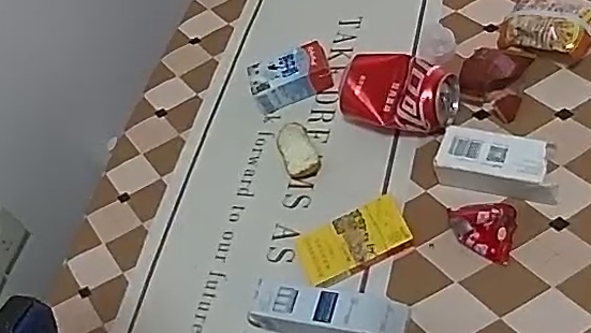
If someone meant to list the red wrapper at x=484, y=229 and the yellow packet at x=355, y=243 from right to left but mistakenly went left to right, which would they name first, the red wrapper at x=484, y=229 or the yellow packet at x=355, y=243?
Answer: the yellow packet
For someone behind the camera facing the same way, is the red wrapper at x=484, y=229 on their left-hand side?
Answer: no
